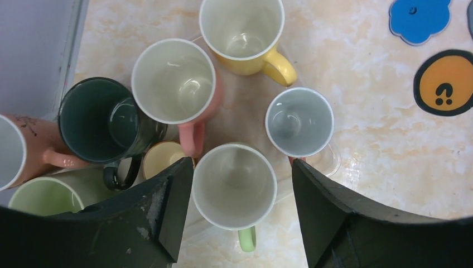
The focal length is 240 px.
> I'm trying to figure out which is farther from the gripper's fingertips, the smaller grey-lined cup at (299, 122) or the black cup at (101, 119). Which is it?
black cup
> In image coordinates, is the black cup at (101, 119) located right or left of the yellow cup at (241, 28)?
left
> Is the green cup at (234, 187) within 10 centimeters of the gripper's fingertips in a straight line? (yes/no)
No.
